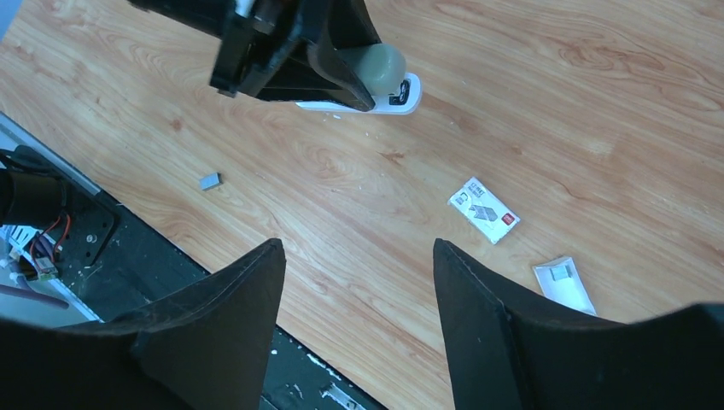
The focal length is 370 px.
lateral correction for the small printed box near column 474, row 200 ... Right
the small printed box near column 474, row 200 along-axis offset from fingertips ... 122 millimetres
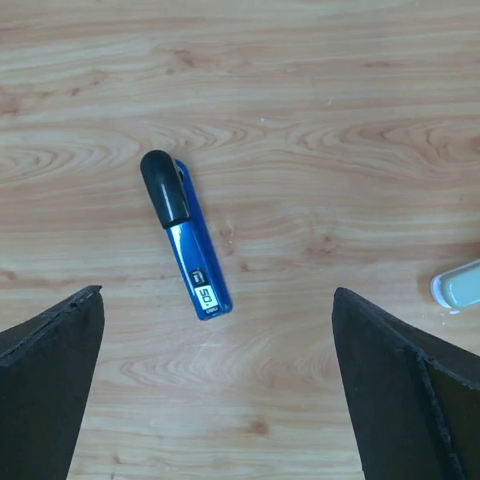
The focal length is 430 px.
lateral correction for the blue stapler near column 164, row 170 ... Left
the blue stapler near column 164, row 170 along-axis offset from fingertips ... 182 millimetres
